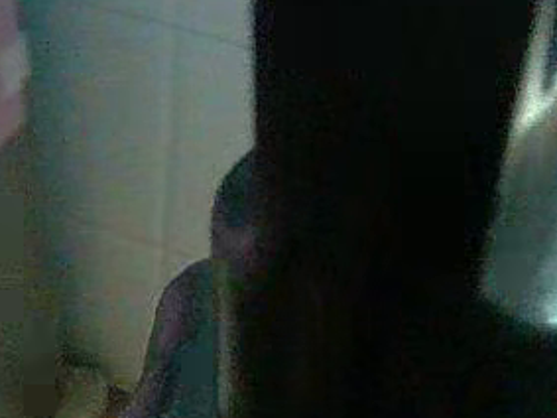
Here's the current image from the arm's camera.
Q: Distance from camera to the spot at pixel (154, 172) minus distance to the spot at pixel (20, 18): what is it? Measure in inches.
A: 5.8
Q: Are the camera and the spot at pixel (420, 46) separated by more than 5 inches? Reply YES or NO.
A: NO
Q: What's the z-distance of the spot at pixel (61, 409) from the camera? Measure in inches.
A: 33.8
Q: Guess how far the spot at pixel (398, 42) is from the lens. Measure in inches.
A: 2.0
Q: What distance separates the spot at pixel (461, 42) from the camera? Measure in inches.
A: 2.0
Q: Q: distance between the spot at pixel (461, 42) and the spot at pixel (420, 46)? Measure in inches.
A: 0.1
